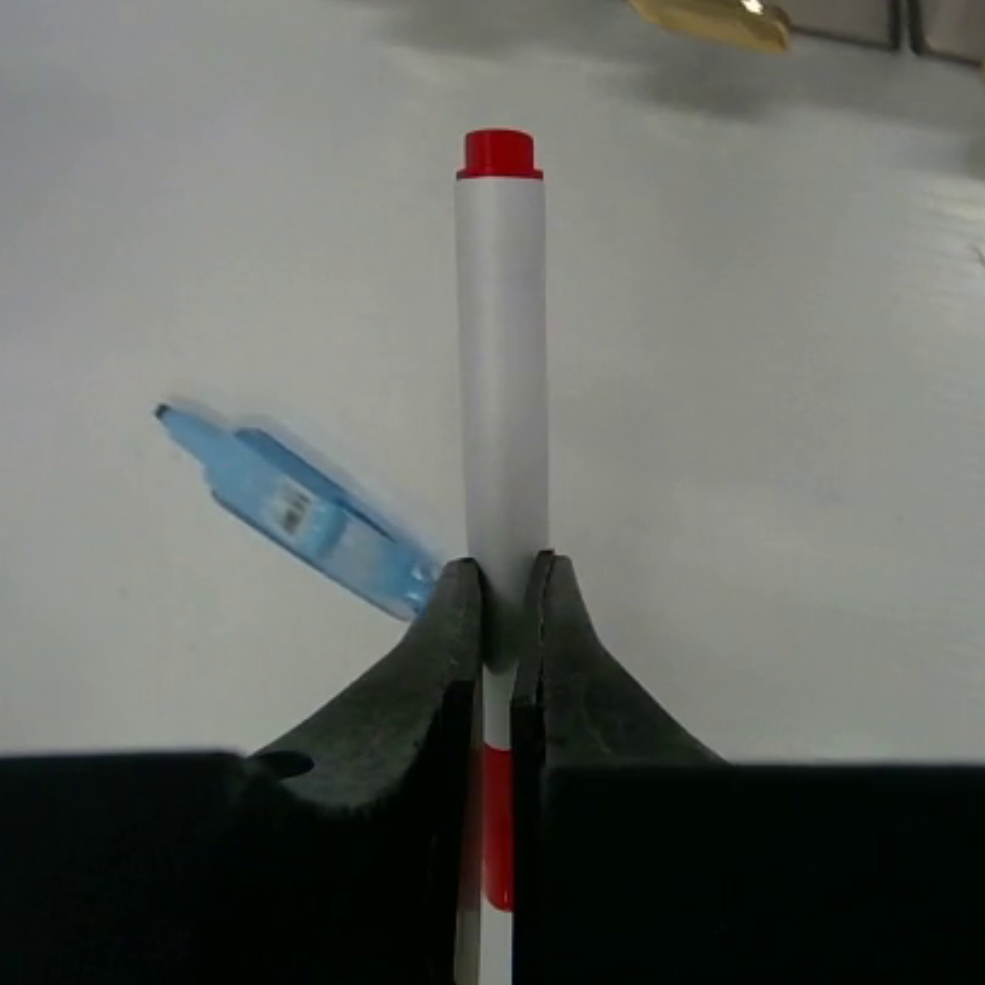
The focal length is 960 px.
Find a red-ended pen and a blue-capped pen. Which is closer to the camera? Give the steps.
Red-ended pen: at (503, 341), depth ≈ 13.5 cm
Blue-capped pen: at (261, 484), depth ≈ 28.9 cm
Comparison: 13.5 < 28.9
Closer: red-ended pen
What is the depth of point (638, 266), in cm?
25.8
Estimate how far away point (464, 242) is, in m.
0.134
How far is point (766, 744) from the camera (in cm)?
24.6
